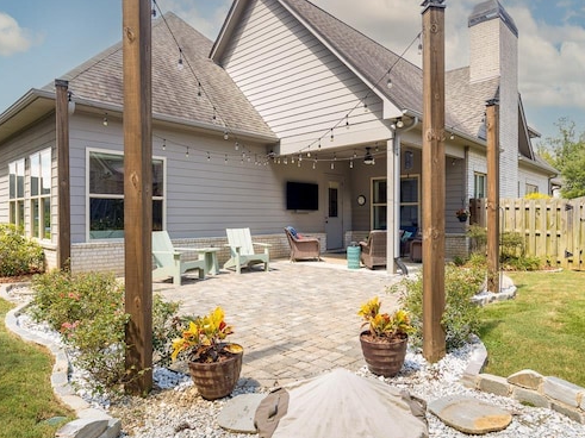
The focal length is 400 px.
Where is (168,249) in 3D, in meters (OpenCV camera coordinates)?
(-2.34, 0.58, 7.82)

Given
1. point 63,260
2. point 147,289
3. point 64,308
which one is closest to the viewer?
point 147,289

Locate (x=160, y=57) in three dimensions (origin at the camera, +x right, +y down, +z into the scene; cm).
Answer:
(-348, -428, 1085)

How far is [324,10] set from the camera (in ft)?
40.7

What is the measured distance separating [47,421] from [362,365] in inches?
89.0

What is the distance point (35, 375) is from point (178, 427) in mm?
1431

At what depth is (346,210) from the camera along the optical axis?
1350cm

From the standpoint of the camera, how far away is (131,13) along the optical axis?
289 cm

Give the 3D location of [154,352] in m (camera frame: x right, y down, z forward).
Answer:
(-1.18, 1.15, 3.54)

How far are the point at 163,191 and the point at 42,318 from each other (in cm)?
489

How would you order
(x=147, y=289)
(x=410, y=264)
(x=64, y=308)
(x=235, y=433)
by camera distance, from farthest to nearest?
1. (x=410, y=264)
2. (x=64, y=308)
3. (x=147, y=289)
4. (x=235, y=433)

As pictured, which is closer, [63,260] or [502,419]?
[502,419]

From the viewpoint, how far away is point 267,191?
11099 millimetres

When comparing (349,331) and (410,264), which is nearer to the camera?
(349,331)

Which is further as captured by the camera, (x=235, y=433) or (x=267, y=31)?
(x=267, y=31)

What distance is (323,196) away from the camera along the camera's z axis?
12643 millimetres

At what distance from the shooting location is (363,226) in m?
13.4

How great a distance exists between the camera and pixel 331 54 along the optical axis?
941 centimetres

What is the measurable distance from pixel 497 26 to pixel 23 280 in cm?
1486

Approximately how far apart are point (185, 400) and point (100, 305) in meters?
1.41

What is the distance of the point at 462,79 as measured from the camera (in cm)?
1427

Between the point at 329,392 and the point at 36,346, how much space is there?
358cm

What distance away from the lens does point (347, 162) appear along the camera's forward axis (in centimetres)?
1321
